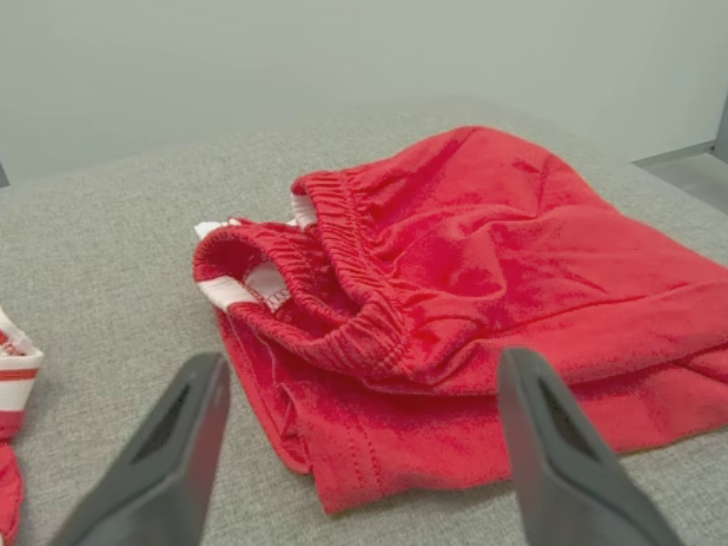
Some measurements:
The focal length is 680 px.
I'm trying to tell which is farther from the camera, the spot at pixel (665, 308) or the spot at pixel (66, 183).
Options: the spot at pixel (665, 308) | the spot at pixel (66, 183)
Answer:
the spot at pixel (66, 183)
Measure the straight-line distance from the spot at pixel (163, 213) to the spot at pixel (665, 308).
Options: 0.141 meters | 0.243 meters | 0.082 meters | 0.418 meters
Answer:
0.243 meters
The spot at pixel (90, 343) is how far from the camera?
Options: 0.478 meters | 0.260 meters
Answer:
0.260 meters
Which is further off, the spot at pixel (66, 366) or the spot at pixel (480, 143)?
Options: the spot at pixel (66, 366) | the spot at pixel (480, 143)
Answer:
the spot at pixel (480, 143)
Judging from the image, how far is the spot at pixel (591, 452) from the spot at pixel (66, 183)?
Options: 0.108 meters | 0.057 meters | 0.387 meters | 0.204 meters
Answer:
0.387 meters
